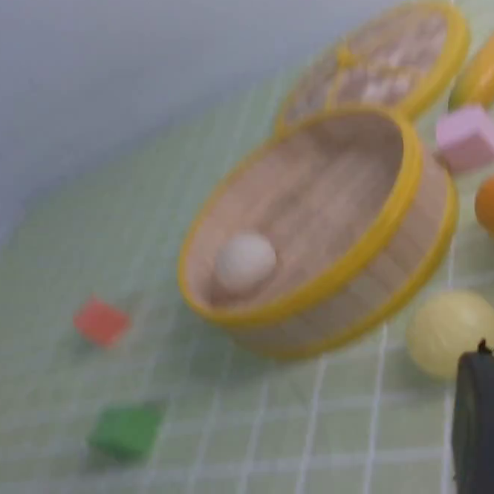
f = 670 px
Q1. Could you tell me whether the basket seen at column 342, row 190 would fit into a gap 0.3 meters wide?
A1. yes

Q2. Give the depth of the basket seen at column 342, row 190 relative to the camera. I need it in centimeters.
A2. Roughly 56.3 centimeters.

